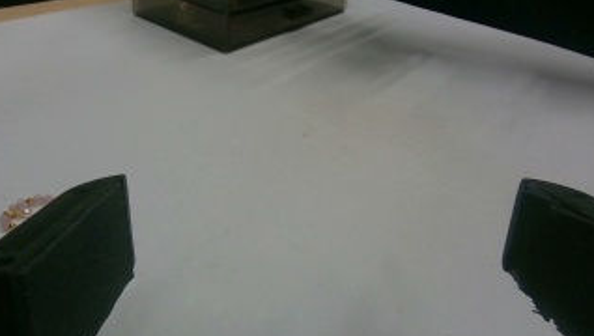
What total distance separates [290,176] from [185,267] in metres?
0.090

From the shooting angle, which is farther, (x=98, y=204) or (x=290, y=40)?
(x=290, y=40)

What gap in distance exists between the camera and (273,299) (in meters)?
0.174

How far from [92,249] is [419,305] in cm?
15.2

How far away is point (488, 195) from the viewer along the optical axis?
261 millimetres

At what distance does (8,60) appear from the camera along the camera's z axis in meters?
0.311

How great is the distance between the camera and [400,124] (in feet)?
1.048

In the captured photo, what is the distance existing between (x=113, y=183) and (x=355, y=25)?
0.470 meters

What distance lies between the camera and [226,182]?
23.3 cm

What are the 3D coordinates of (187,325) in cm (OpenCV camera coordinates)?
(-4.4, 6.3, 15.8)

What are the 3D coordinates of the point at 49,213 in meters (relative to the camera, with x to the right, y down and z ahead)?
(-0.046, 0.008, 0.073)

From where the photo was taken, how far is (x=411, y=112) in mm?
338

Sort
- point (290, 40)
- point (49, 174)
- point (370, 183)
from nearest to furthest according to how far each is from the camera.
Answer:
point (49, 174) < point (370, 183) < point (290, 40)

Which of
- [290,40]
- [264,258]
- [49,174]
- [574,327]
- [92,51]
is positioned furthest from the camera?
[290,40]

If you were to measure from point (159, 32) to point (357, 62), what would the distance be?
7.78 inches

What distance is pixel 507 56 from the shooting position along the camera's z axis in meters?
0.486

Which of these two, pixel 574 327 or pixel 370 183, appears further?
pixel 370 183

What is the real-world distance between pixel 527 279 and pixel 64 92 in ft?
0.999

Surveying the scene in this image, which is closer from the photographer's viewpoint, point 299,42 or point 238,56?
point 238,56

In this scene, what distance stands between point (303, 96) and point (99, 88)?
156mm

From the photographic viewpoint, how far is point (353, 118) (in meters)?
0.316

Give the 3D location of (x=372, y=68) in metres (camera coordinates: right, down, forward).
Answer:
(0.073, -0.097, 0.401)

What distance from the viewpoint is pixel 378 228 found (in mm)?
220
